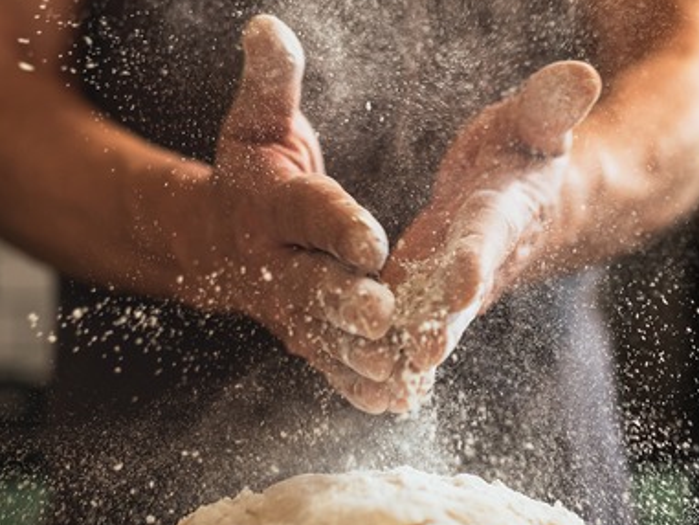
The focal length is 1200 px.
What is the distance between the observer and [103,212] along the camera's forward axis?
1078mm

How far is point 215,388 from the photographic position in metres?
1.01

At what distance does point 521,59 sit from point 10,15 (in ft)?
1.51

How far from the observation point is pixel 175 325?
40.6 inches

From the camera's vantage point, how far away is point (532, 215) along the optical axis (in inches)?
35.6

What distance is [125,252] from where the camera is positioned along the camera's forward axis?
106 cm

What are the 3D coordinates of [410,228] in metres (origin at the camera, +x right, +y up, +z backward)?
(0.05, 0.03, -0.93)

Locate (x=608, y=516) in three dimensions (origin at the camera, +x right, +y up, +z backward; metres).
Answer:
(0.22, -0.21, -0.99)

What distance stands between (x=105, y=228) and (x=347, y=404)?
29 cm

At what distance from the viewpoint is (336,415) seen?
97 cm

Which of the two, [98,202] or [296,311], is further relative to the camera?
[98,202]

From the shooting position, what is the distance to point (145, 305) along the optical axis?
1.05 meters

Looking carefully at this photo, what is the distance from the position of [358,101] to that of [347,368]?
23 cm

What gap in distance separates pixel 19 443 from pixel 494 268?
16.6 inches

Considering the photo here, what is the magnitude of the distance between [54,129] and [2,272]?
4.05ft

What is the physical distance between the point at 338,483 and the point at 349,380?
0.13m

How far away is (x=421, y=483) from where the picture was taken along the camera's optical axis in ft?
2.49

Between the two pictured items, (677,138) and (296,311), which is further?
(677,138)

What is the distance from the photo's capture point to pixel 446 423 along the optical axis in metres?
0.93

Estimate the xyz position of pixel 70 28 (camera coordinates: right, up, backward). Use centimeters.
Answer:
(-23, 20, -104)
